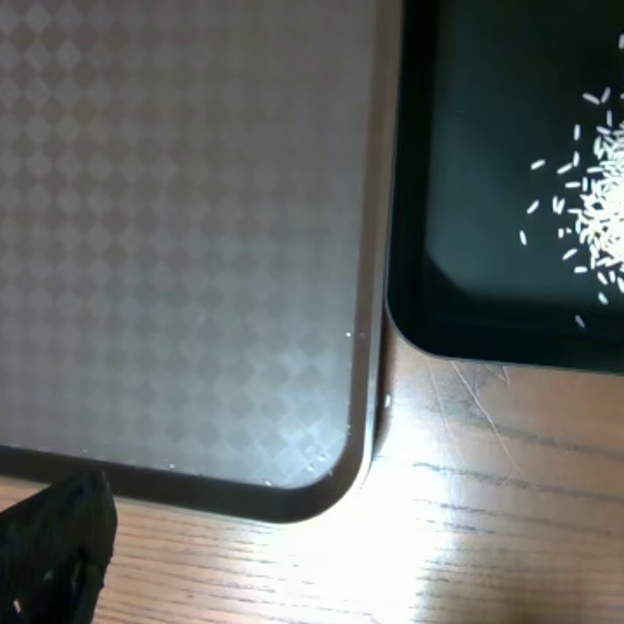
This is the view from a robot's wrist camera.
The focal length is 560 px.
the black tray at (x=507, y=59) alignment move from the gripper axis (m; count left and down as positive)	-0.053, -0.069
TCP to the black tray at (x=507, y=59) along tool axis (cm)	19.2
